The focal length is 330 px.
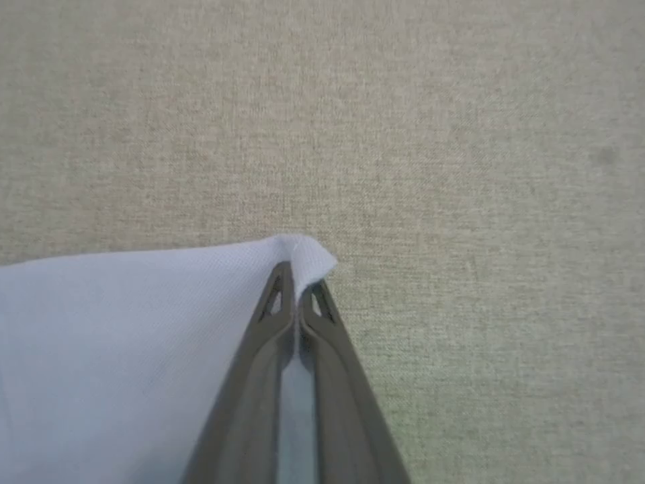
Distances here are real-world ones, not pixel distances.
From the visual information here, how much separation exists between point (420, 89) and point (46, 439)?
0.612 feet

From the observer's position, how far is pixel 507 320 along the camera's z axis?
0.399 ft

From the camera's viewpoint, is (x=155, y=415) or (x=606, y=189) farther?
(x=606, y=189)

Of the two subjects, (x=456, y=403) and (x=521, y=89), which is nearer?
(x=456, y=403)

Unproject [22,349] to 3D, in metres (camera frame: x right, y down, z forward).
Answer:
(-0.104, 0.038, 0.100)

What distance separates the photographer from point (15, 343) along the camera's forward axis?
10.0cm

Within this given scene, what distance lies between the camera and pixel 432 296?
12.1 cm

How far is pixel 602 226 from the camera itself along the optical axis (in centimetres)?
13.3

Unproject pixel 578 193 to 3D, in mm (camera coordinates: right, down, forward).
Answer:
(97, -18, 134)

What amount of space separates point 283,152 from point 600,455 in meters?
0.149

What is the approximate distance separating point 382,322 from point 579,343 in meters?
0.069

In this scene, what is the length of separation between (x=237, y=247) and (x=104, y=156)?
6.4 cm

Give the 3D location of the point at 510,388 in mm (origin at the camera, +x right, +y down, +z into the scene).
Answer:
(63, 49, 117)

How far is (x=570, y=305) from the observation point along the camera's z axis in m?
0.124

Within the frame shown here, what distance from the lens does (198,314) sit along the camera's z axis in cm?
11.0

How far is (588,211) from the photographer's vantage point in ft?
0.437

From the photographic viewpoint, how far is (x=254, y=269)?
0.373 feet

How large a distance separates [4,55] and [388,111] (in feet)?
0.541

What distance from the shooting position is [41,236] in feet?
0.356

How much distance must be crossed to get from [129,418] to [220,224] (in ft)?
0.237

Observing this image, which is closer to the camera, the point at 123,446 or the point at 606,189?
the point at 123,446
